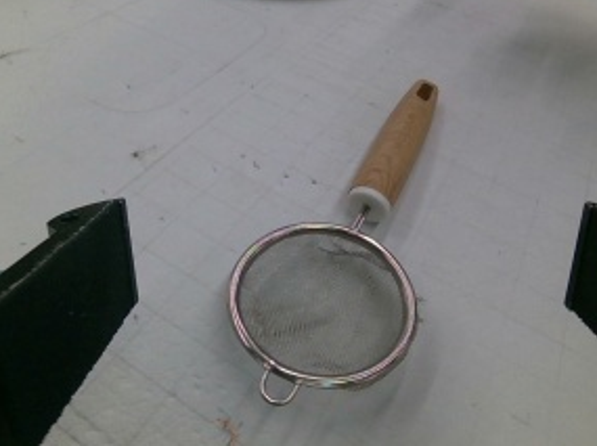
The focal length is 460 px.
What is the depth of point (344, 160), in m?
0.244
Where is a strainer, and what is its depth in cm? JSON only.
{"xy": [323, 300], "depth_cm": 18.4}
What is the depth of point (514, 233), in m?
0.225
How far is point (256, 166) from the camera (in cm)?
23.2
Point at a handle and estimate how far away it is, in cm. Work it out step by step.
Position in the image: (382, 179)
Endpoints: (375, 138), (416, 159)
Size in the image = sqrt((416 - 375)^2 + (159 - 138)^2) = 46 px
True size: about 2.3 cm
Distance from the camera = focal length * true size / size in the image = 460 * 2.3 / 46 = 23.0 cm
